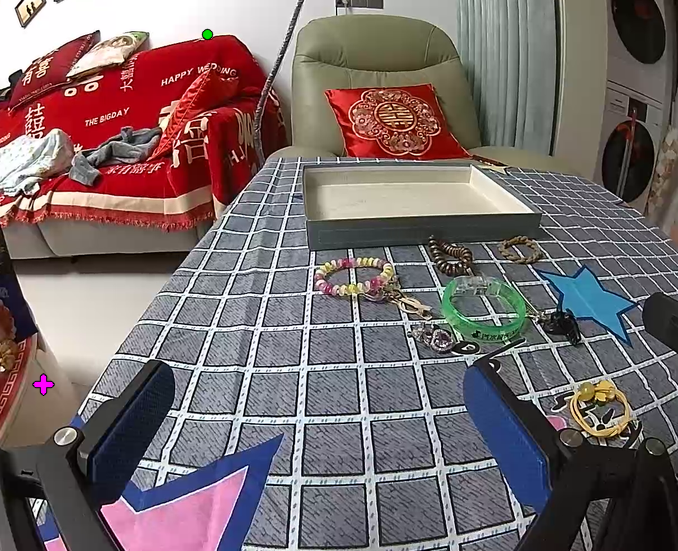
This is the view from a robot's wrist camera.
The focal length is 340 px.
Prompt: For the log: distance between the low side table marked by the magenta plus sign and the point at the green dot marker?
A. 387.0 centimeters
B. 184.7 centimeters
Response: B

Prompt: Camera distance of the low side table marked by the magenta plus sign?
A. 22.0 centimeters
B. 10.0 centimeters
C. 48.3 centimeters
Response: C

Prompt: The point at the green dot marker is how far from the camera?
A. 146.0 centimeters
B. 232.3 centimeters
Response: A

